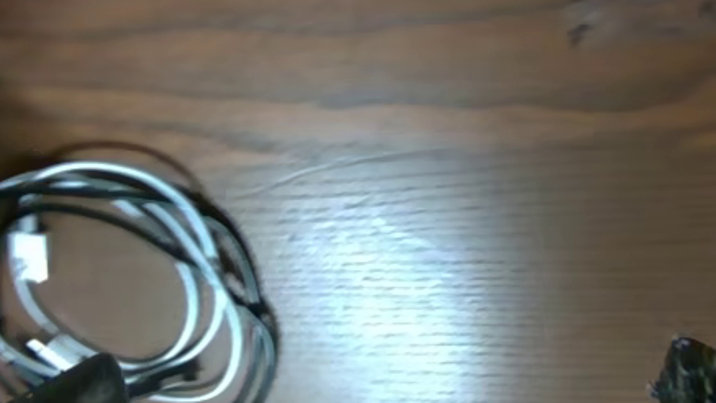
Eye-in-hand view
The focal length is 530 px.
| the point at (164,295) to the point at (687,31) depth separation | 7.9 cm |
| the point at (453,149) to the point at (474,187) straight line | 1.7 cm |
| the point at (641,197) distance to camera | 19.0 cm |
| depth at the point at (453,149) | 19.5 cm |
